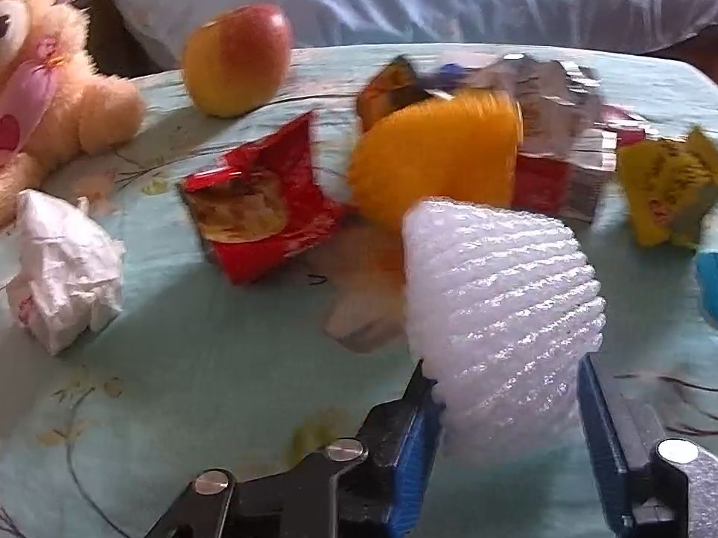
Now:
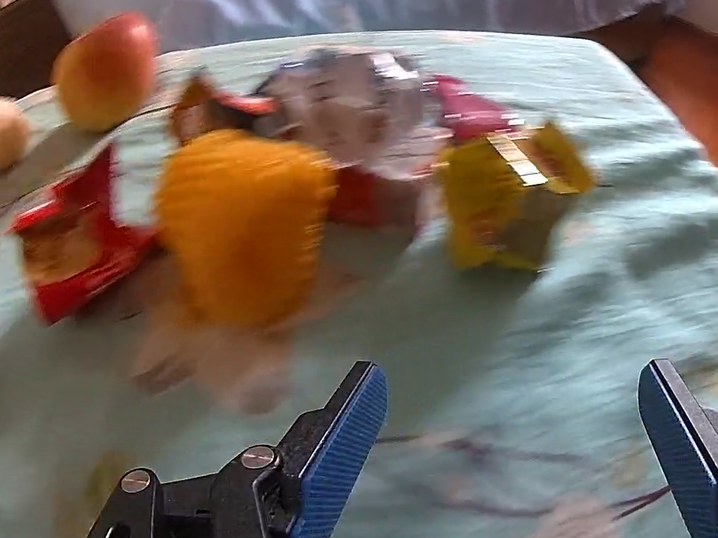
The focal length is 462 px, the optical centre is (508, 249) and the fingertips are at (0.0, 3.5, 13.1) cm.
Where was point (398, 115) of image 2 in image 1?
[588, 116]
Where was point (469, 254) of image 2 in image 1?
[652, 233]
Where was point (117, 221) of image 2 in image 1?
[320, 188]
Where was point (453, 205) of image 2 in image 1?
[631, 193]
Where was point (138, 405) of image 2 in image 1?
[351, 360]
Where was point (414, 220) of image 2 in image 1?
[595, 206]
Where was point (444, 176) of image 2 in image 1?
[627, 169]
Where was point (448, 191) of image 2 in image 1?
[624, 182]
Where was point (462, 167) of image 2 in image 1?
[642, 161]
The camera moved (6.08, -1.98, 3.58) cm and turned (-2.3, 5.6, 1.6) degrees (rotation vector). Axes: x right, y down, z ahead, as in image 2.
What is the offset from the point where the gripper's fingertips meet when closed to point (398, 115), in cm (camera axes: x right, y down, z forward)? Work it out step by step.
In image 1: (588, 116)
Lens distortion: small
Corrected for the turn = (588, 116) rotated by (2.3, -5.6, -1.6) degrees = (539, 96)
Parallax in x = 539 - 398 = 141 px
Pixels from centre = 539 - 508 = 31 px
Depth = (focal length * move right - pixels from centre * move ahead) / parallax = (462 * 6.08 - 31 * 3.58) / 141 = (2808.96 - 110.98) / 141 = 2697.98 / 141 = 19.1 cm
Right of the camera ~ -4.8 cm
Down from the camera ~ -5.8 cm
Offset = (right, down, depth) - fingertips = (-4.8, -5.8, 19.1) - (0.0, 3.5, 13.1) = (-4.8, -9.3, 6.0) cm
Would closing now pinch that exact spot? no
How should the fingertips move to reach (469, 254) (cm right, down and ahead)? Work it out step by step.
In image 1: (652, 233)
Lens distortion: small
Corrected for the turn = (652, 233) rotated by (2.3, -5.6, -1.6) degrees = (603, 212)
Parallax in x = 603 - 469 = 134 px
Pixels from centre = 603 - 508 = 95 px
Depth = (focal length * move right - pixels from centre * move ahead) / parallax = (462 * 6.08 - 95 * 3.58) / 134 = (2808.96 - 340.1) / 134 = 2468.86 / 134 = 18.4 cm
Right of the camera = (x - centre x) * depth / focal length = (469 - 508) * 18.4 / 462 = -1.6 cm
Down from the camera = (y - centre y) * depth / focal length = (254 - 249) * 18.4 / 462 = 0.2 cm
Offset = (right, down, depth) - fingertips = (-1.6, 0.2, 18.4) - (0.0, 3.5, 13.1) = (-1.6, -3.3, 5.3) cm
Would closing now pinch that exact spot? no
